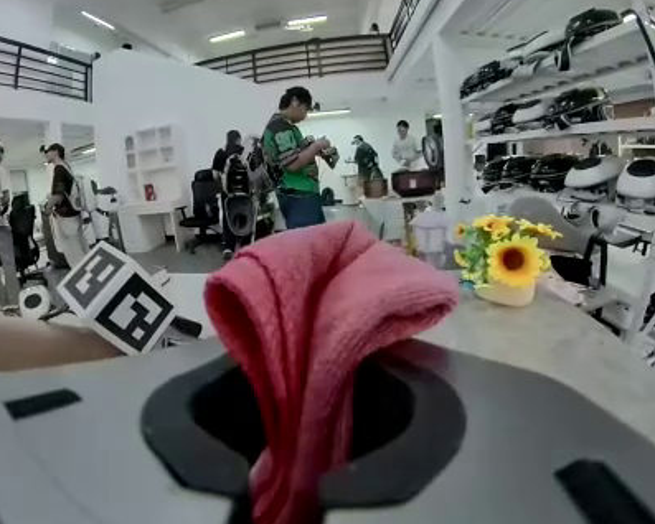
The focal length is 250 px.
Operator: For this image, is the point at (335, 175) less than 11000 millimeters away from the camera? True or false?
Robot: True
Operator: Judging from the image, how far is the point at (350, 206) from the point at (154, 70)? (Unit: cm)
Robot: About 465.5 centimeters
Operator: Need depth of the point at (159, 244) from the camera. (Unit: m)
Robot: About 3.557 meters
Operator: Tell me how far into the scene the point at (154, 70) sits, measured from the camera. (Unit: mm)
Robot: About 2505 millimeters
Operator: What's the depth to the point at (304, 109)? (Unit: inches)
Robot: About 58.8 inches
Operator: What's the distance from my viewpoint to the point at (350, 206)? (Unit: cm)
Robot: About 548.8 centimeters
